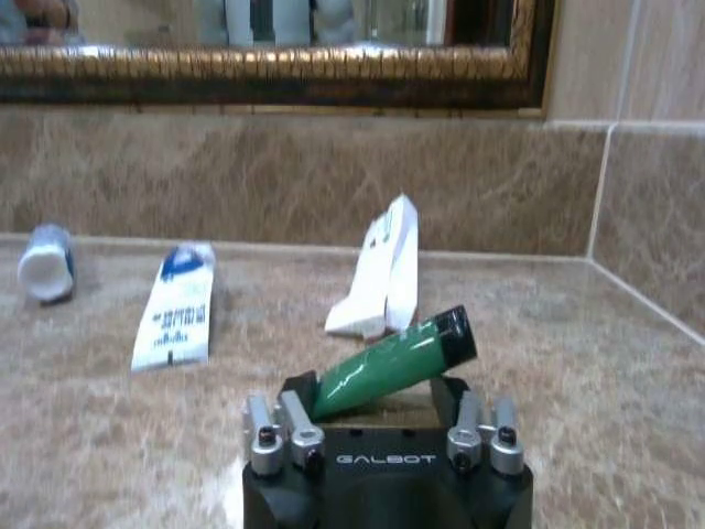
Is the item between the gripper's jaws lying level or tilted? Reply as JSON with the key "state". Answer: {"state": "tilted"}
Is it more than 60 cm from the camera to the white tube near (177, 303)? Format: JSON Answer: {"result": false}
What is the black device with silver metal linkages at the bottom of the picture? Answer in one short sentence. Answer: It is a robot gripper.
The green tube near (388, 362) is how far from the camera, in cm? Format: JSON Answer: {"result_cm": 20.5}
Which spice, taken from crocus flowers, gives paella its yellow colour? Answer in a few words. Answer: Saffron
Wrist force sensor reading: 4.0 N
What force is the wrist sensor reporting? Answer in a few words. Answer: 4.0 N
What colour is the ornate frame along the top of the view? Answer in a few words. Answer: Gold and dark brown
